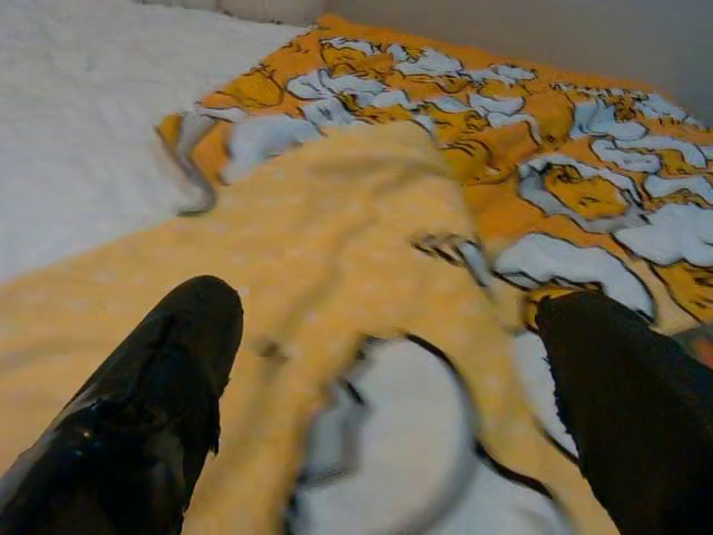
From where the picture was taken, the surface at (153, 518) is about 6.2 cm away.
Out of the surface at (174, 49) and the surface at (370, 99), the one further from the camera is the surface at (174, 49).
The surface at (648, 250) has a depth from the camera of 46.7 cm.
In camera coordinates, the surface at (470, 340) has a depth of 26.8 cm.
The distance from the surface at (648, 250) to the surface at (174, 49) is 82.3 cm.
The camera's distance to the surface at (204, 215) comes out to 35.1 cm.
